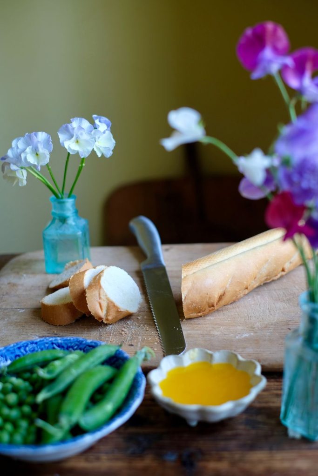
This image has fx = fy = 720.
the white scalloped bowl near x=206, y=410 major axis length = 10.9 cm.
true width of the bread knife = 3.1 cm.
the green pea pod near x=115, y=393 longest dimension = 9.6 cm.
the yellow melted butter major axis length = 8.8 cm.
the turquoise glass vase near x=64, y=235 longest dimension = 11.4 cm.
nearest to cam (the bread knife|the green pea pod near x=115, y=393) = The green pea pod.
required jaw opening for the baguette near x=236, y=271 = 6.5 cm.
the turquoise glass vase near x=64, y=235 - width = 6.7 cm.
